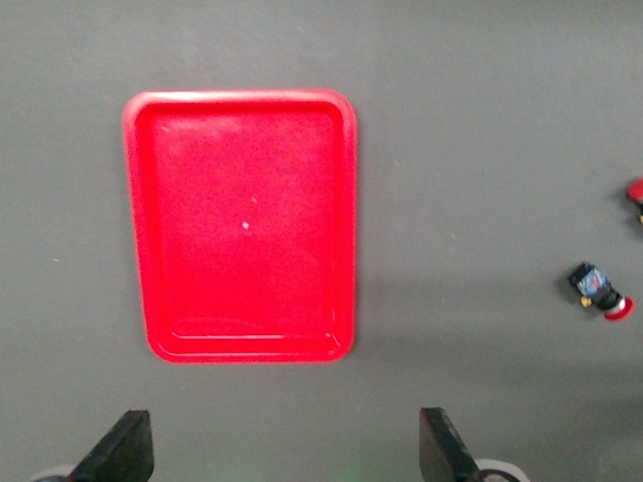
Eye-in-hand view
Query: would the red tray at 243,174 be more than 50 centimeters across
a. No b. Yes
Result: a
